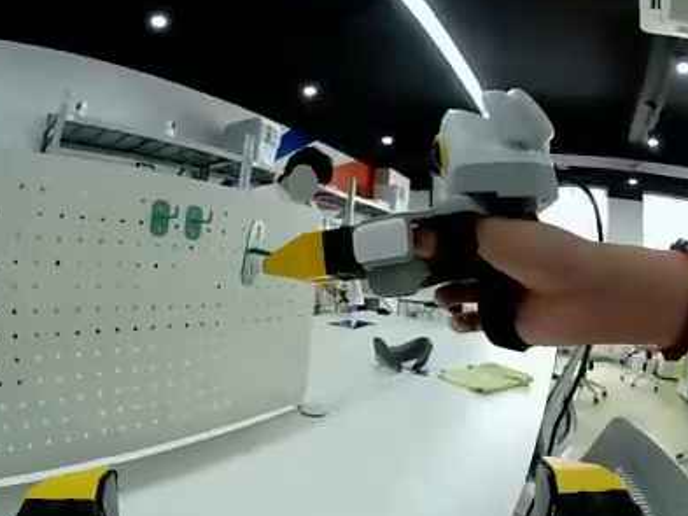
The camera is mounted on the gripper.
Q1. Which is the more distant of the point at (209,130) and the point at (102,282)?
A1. the point at (209,130)

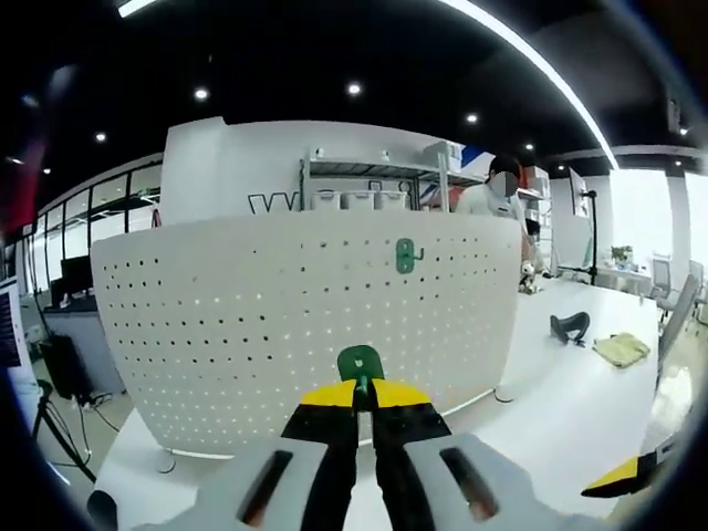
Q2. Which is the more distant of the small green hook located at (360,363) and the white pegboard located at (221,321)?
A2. the white pegboard

